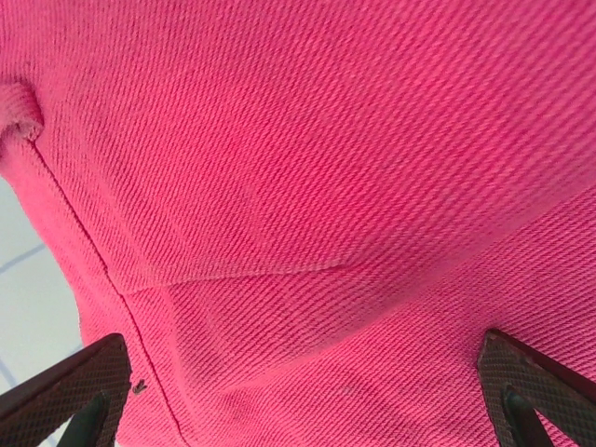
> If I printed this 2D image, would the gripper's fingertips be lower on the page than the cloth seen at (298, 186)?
Yes
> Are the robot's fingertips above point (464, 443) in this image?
Yes
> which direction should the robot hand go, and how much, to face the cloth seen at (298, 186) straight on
Left: 0.1 in; up: 1.7 in
